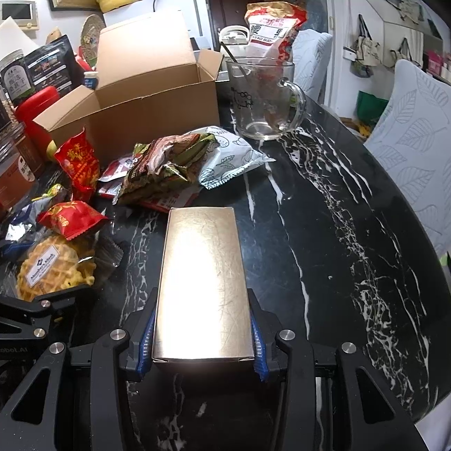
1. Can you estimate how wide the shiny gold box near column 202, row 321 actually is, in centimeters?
I'd estimate 4.1 cm.
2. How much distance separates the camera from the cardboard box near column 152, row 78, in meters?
That's 0.360 m.
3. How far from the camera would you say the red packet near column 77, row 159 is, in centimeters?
20.0 cm from the camera.
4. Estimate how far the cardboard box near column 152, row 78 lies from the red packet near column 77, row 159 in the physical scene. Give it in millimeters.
Around 301 mm, point to point.
